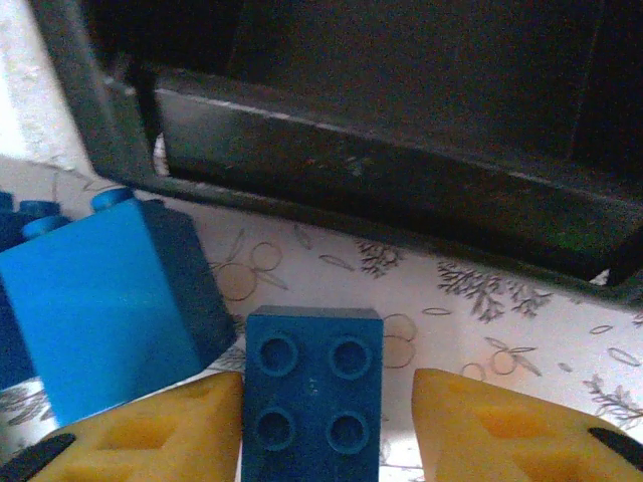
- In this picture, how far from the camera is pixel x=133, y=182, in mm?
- ~78 mm
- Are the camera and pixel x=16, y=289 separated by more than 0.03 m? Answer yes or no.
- yes
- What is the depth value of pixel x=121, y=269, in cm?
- ~7.8 cm
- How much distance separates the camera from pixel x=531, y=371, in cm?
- ~10.7 cm
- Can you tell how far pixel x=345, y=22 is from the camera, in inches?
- ~4.3 in
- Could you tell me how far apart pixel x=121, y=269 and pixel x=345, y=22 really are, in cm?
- ~8.7 cm
